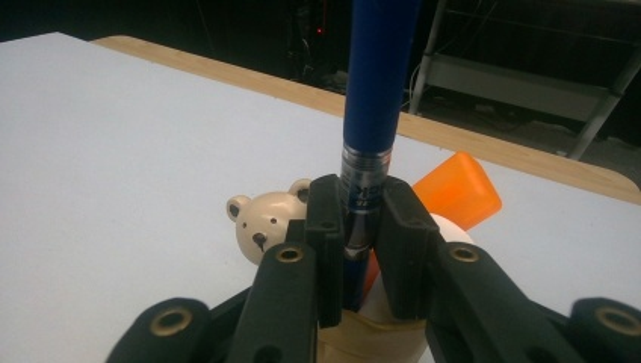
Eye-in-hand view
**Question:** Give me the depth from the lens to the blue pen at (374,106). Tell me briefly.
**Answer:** 2.5 inches.

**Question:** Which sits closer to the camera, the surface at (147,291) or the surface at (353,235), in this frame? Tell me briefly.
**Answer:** The surface at (353,235) is closer.

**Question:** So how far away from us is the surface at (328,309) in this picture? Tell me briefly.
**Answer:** 2.8 inches.

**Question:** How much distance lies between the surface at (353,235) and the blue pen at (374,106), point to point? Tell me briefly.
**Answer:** I get 1.4 inches.

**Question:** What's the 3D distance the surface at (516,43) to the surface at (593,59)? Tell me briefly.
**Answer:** About 13.5 inches apart.

